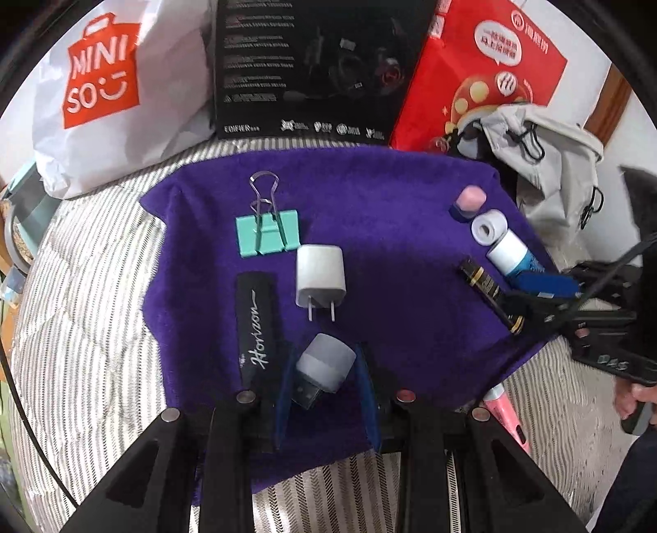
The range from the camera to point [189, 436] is 6.3cm.
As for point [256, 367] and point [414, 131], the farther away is point [414, 131].
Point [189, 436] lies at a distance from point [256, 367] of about 6.0cm.
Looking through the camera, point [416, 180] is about 23.2cm away.
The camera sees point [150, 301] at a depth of 11.1cm.
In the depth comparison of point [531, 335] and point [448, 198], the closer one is point [531, 335].
